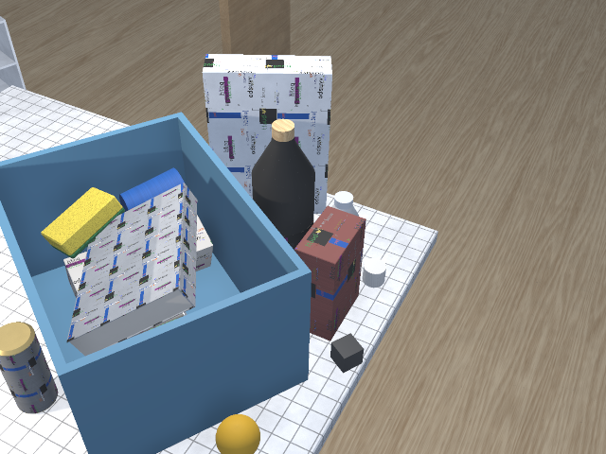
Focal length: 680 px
Prompt: How far does the camera sit from the cap located at (374, 272)?
Response: Roughly 107.8 centimetres from the viewpoint.

Prompt: Pixel (122, 402) is how far from the camera?
Response: 78.2 centimetres.

Prompt: At what distance from the camera does the sponge located at (82, 221) appear?
Response: Its depth is about 97.9 centimetres.

